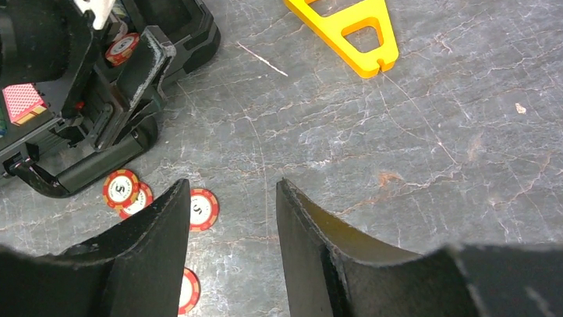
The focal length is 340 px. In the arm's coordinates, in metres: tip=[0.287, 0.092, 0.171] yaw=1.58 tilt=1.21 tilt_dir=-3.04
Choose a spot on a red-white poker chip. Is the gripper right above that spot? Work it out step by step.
Red-white poker chip: pixel (204, 208)
Spot straight below the gripper: (274, 221)
Error right in the image ≈ -0.064 m
Error up in the image ≈ 0.014 m
Image right, in the arm's axes = (cos(yaw), sin(yaw)) = (cos(1.58), sin(1.58)) = (-0.009, 1.000)
Image up, in the arm's axes = (-sin(yaw), cos(yaw)) = (-1.000, -0.009)
Move = error right * image right + error up * image up = -0.064 * (-0.009, 1.000) + 0.014 * (-1.000, -0.009) = (-0.013, -0.064) m
New position = tip + move = (0.287, 0.092) + (-0.013, -0.064) = (0.274, 0.028) m
Distance to move = sqrt((-0.013)^2 + (-0.064)^2) = 0.065 m
Lined up (within 0.02 m)? 0.065 >= 0.02, so no
